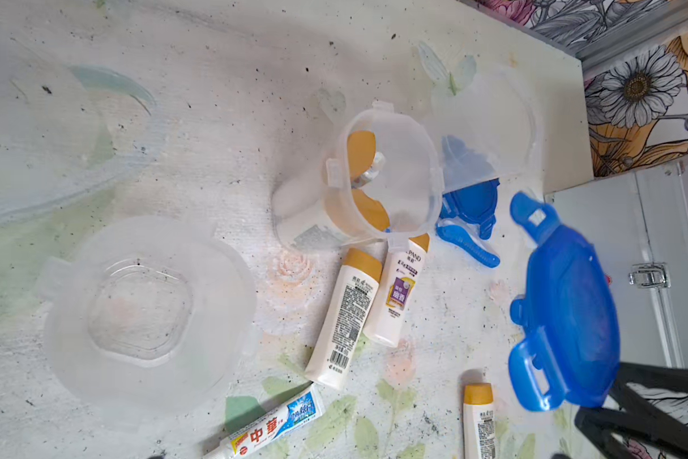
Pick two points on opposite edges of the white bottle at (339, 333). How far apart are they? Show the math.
Real span ≈ 11.8 cm
Endpoints: (321, 384), (368, 254)
Apparent span = √((368 - 321)² + (384 - 254)²) = 138 px
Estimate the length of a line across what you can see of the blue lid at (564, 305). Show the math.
Real span ≈ 8.3 cm
Endpoints: (563, 400), (565, 226)
Apparent span = √((565 - 563)² + (400 - 226)²) = 174 px
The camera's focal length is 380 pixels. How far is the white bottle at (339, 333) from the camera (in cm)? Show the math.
Distance from the camera = focal length · real span / apparent span = 380 · 11.8 / 138 = 32.5 cm
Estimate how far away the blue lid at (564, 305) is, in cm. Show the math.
Distance from the camera = focal length · real span / apparent span = 380 · 8.3 / 174 = 18.1 cm
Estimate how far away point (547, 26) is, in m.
0.62
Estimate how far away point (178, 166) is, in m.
0.30
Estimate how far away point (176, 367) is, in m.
0.29
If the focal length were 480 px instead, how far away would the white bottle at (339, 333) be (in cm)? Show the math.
Distance from the camera = focal length · real span / apparent span = 480 · 11.8 / 138 = 41.0 cm
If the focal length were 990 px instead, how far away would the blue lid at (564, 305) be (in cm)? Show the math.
Distance from the camera = focal length · real span / apparent span = 990 · 8.3 / 174 = 47.2 cm
